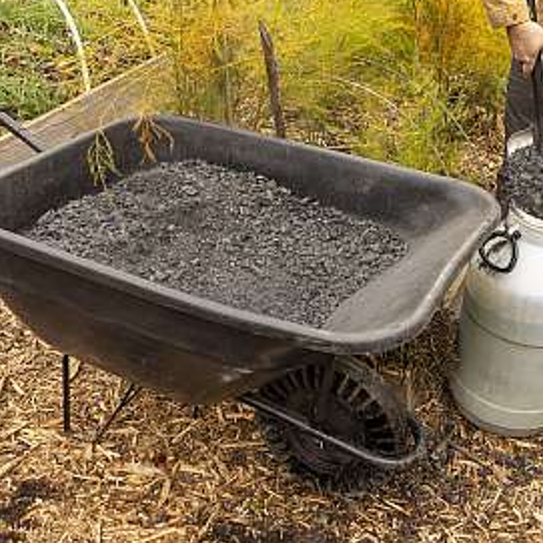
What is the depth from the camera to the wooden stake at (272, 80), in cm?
250.0
